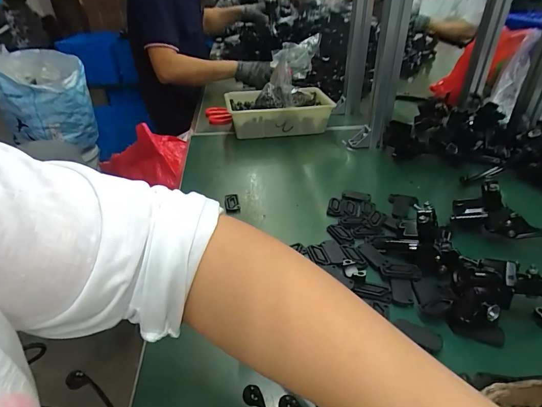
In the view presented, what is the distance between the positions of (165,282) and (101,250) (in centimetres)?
4.1

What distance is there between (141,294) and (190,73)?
1059 mm

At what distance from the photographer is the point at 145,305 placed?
0.206 m

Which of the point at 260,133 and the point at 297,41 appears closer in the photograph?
the point at 260,133

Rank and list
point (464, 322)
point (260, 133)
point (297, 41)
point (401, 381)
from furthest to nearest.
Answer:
point (297, 41), point (260, 133), point (464, 322), point (401, 381)

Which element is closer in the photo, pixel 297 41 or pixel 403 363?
pixel 403 363

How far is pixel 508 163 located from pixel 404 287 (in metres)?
0.391

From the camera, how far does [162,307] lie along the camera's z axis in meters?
0.208

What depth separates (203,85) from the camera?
1241 mm

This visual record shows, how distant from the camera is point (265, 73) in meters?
1.139

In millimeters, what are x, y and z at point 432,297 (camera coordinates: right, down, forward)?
(189, 111, 403)

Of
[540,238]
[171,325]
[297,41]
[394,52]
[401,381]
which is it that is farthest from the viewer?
[297,41]

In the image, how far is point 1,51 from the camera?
1.435m

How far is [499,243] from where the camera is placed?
1.619 feet

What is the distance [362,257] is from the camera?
1.515 feet

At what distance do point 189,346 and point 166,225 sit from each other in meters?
0.172

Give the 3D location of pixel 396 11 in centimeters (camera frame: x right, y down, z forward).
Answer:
(19.9, -30.4, 56.4)

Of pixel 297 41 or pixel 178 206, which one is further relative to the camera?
pixel 297 41

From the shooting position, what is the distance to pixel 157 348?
0.319 meters

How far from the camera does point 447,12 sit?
5.588ft

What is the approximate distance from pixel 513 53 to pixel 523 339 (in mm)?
793

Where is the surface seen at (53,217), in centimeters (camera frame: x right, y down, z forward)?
(-11.2, 0.8, 17.4)

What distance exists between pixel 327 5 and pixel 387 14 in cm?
190.9
